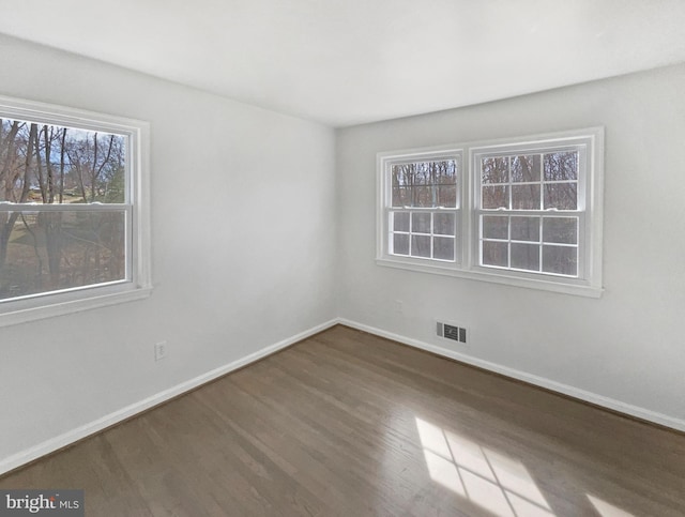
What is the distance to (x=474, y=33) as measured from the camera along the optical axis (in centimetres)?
186

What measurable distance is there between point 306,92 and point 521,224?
2166 mm

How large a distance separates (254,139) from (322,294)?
1.93 metres

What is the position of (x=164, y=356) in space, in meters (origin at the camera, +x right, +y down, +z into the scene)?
(-1.40, 0.78, 2.69)

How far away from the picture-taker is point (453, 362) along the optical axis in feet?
11.1

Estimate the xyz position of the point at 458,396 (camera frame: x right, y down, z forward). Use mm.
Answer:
(942, 1120, 2770)

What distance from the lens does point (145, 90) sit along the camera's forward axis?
8.09ft

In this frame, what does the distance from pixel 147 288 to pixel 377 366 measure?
2105 mm

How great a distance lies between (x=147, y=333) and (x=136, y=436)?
2.28ft

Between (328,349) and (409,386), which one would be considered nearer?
(409,386)

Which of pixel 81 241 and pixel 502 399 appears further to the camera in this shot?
pixel 502 399

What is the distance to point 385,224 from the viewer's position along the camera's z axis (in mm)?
3941

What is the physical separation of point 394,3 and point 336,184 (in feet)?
8.81

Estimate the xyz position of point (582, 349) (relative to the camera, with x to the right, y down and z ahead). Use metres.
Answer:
(1.90, 0.72, 2.70)

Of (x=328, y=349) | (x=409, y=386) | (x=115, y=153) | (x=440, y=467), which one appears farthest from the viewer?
(x=328, y=349)

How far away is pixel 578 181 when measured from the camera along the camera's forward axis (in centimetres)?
270

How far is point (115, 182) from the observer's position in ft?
7.98

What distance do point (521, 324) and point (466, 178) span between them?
143 cm

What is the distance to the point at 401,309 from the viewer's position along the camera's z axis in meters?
3.80

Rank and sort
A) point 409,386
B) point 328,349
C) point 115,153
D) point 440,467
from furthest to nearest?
1. point 328,349
2. point 409,386
3. point 115,153
4. point 440,467

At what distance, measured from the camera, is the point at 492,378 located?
3061mm

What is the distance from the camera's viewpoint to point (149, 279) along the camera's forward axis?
8.41 feet
